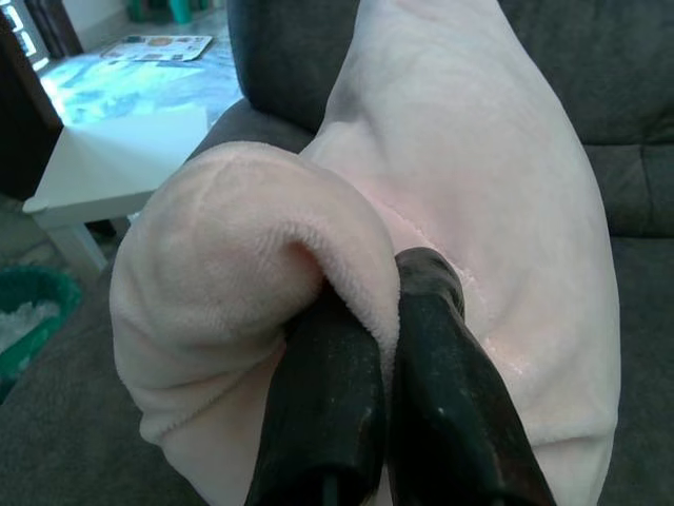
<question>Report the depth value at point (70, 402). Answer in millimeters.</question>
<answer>266 mm.</answer>
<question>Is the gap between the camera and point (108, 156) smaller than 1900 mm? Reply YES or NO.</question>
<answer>YES.</answer>
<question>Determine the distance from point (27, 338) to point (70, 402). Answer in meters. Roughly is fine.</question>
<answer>0.53 m.</answer>
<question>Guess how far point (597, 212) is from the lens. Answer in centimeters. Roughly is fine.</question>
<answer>15 cm.</answer>
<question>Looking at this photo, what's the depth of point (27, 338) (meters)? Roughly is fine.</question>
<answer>0.68 m.</answer>
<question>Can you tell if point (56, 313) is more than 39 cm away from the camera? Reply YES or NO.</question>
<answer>YES.</answer>
